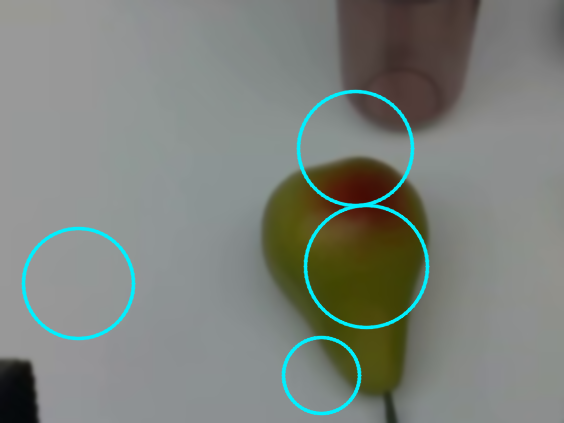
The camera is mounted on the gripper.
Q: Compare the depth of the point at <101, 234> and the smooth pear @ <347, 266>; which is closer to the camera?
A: The smooth pear @ <347, 266>.
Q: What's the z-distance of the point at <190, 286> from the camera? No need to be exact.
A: 39 centimeters.
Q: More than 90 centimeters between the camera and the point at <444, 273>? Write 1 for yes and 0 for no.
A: 0
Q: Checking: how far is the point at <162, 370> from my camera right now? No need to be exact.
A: 37 centimeters.
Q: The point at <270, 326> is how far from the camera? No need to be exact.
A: 38 centimeters.
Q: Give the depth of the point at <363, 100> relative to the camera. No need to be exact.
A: 42 centimeters.
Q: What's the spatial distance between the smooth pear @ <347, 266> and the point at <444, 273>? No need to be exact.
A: 7 centimeters.
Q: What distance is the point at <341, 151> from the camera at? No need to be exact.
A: 43 centimeters.
